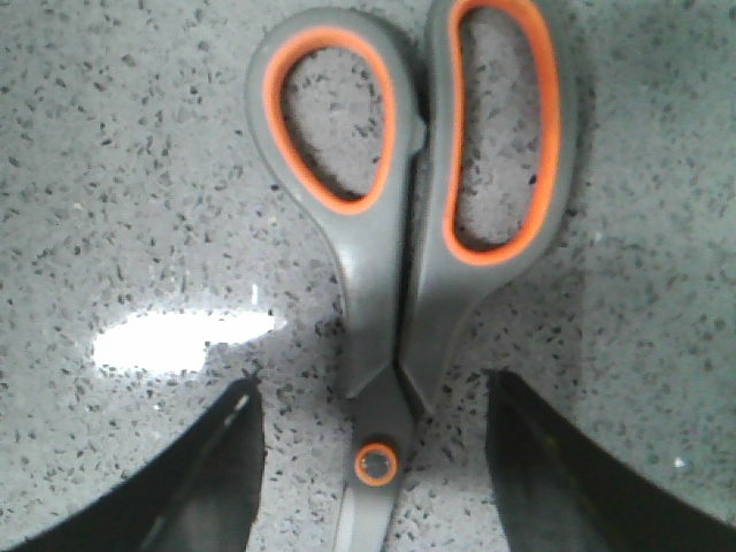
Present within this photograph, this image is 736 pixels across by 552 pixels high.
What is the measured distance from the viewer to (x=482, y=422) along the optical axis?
0.482 ft

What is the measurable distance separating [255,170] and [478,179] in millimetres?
56

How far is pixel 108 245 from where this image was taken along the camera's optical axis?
145 millimetres

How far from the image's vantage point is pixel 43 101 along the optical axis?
14.3 cm

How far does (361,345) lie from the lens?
0.451ft

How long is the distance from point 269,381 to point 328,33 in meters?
0.087

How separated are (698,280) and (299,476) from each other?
0.114 metres

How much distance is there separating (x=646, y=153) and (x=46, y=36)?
15.2cm

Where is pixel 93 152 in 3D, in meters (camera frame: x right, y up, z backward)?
(-0.070, 0.028, -0.144)

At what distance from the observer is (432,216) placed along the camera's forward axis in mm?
133

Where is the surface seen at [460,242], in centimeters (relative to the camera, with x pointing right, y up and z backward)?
(2.2, 0.5, -13.7)

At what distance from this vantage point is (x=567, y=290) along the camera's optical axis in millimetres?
144

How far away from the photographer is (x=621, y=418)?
0.146 metres

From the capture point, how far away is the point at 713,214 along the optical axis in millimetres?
142
